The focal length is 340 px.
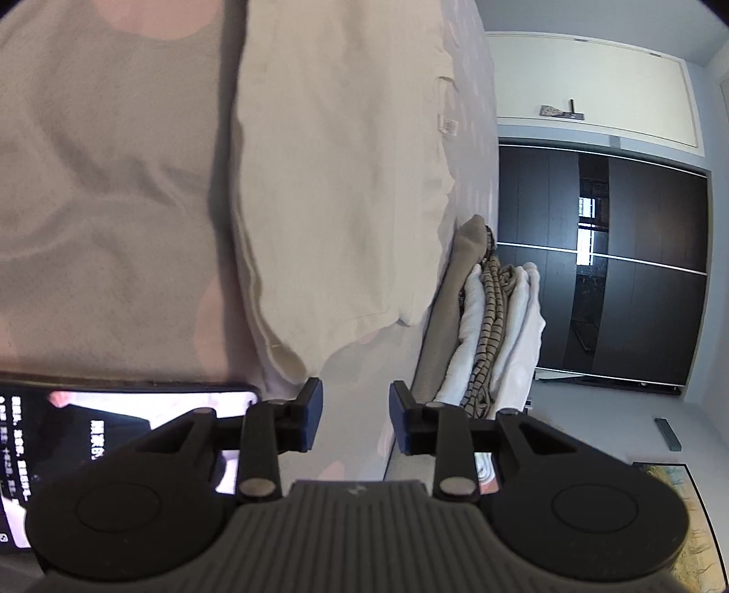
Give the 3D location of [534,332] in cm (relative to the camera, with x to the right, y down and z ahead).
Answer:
(28.9, 4.3, 51.0)

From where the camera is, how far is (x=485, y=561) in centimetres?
3.8

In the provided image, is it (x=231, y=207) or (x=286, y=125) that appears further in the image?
(x=286, y=125)

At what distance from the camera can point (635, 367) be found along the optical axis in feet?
6.941

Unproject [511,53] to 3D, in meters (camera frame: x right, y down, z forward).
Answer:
(1.238, -2.053, 1.997)

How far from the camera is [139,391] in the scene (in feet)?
0.378

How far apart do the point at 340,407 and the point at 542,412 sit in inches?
89.60

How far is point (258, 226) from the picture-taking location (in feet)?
0.536

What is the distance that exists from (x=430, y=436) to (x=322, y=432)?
7.38 inches

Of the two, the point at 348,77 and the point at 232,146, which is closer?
the point at 232,146

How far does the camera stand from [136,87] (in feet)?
0.305

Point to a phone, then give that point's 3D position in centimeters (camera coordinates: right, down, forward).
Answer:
(114, 434), at (-9.7, 5.1, 10.3)

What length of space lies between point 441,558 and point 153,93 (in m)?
0.170

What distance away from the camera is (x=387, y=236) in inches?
9.94

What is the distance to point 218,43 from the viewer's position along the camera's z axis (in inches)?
4.67

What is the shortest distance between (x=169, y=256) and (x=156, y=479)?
102 millimetres

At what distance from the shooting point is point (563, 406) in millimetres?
2117

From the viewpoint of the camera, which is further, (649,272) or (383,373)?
(649,272)
